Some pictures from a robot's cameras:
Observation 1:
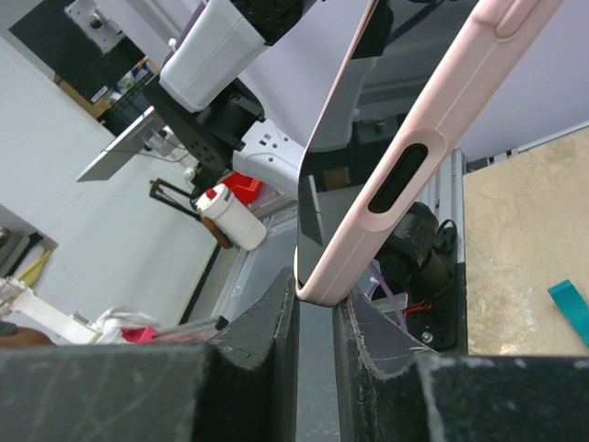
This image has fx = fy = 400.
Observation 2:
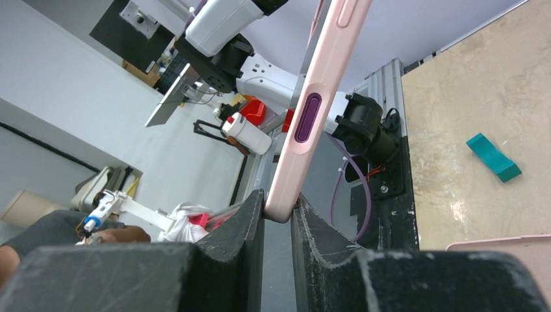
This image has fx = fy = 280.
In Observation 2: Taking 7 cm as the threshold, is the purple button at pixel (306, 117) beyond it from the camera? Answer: yep
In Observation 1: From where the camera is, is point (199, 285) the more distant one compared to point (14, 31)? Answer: yep
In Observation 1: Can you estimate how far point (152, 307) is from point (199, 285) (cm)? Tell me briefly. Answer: A string stretched from point (199, 285) to point (152, 307) would measure 41 cm.
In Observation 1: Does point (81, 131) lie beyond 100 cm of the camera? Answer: yep
